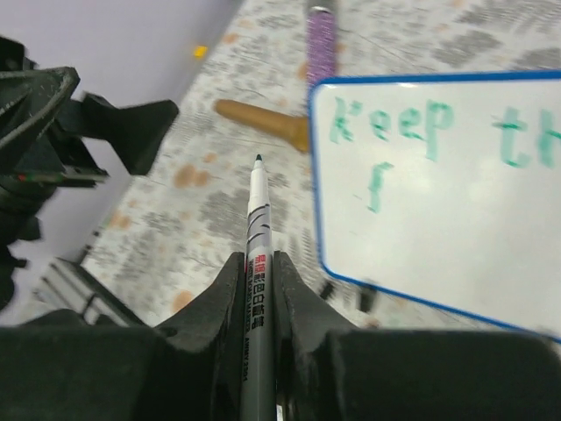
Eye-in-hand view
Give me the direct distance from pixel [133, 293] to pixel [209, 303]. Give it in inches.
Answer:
approx 21.5 inches
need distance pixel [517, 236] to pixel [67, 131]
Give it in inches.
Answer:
I get 14.6 inches.
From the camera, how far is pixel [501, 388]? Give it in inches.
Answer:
About 1.2 inches from the camera.
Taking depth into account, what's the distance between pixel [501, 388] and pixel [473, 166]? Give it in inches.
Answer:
roughly 11.7 inches
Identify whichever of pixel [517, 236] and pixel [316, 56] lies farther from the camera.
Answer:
My answer is pixel [316, 56].
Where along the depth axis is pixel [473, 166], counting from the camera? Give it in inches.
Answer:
11.6 inches or so.
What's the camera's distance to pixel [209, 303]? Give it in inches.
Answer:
Estimated at 3.6 inches.
